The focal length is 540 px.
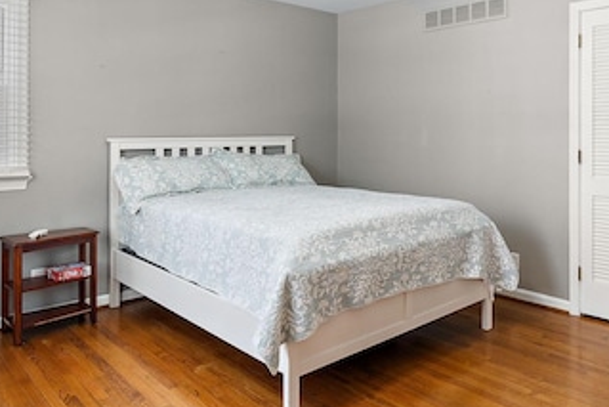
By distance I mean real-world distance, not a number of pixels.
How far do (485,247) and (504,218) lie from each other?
0.96 metres

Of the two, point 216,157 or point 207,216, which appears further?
point 216,157

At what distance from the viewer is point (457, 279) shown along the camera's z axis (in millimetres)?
3278

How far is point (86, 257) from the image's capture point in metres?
4.01

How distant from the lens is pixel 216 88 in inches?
183

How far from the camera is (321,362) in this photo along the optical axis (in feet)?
8.71

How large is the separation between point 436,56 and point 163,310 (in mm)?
2942

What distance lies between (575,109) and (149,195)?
302 cm

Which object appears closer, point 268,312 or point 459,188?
point 268,312

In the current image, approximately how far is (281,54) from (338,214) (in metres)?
2.57

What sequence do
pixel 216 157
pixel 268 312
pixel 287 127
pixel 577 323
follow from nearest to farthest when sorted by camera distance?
pixel 268 312 < pixel 577 323 < pixel 216 157 < pixel 287 127

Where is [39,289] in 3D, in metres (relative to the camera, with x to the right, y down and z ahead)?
(-1.71, 0.53, 3.83)

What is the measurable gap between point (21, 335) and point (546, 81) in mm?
3875

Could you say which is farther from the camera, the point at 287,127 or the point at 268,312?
the point at 287,127

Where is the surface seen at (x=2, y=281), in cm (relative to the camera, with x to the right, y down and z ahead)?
(-191, 46, 376)

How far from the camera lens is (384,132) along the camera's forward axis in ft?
16.4

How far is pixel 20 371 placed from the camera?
322 cm

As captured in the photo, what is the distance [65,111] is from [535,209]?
3.46 m

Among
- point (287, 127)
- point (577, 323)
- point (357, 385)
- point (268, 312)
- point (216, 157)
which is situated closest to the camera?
point (268, 312)

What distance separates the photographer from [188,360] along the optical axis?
331cm

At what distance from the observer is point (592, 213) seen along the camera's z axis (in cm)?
360

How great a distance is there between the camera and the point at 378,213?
2.97 m

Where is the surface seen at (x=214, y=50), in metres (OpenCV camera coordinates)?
(-0.76, -1.33, 4.59)
